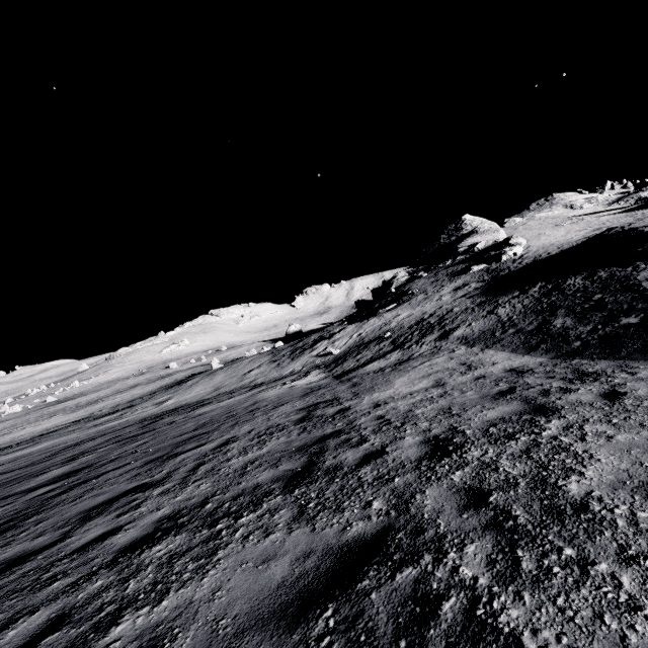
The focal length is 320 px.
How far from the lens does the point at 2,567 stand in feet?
15.1

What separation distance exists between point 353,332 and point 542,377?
75.5 ft

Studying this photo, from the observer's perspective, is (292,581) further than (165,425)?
No

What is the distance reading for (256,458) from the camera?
6664mm

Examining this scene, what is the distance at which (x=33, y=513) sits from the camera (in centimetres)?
687

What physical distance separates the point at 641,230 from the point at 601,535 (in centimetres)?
2464

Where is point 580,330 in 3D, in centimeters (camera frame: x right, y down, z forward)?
(892, 23, 1126)

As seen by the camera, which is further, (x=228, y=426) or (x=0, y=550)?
(x=228, y=426)

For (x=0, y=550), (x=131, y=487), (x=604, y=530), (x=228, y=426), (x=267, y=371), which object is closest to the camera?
(x=604, y=530)

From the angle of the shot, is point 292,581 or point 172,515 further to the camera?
point 172,515

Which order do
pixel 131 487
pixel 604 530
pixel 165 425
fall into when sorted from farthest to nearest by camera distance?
pixel 165 425 > pixel 131 487 > pixel 604 530

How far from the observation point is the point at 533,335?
12.7 meters

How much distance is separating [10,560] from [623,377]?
10.8 meters

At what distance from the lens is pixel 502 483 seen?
3.32 meters

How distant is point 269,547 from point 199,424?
35.4 ft

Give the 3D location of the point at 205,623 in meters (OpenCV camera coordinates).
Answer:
(-0.91, 2.29, 2.48)

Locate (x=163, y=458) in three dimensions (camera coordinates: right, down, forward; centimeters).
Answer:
(-431, 360, 870)

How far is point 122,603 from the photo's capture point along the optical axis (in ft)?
9.84

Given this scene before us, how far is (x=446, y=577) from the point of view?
7.51 feet

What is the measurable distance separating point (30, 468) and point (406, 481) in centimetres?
1747

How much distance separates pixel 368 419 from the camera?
7391 mm

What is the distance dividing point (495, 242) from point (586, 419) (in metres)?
53.5

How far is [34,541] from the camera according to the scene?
210 inches
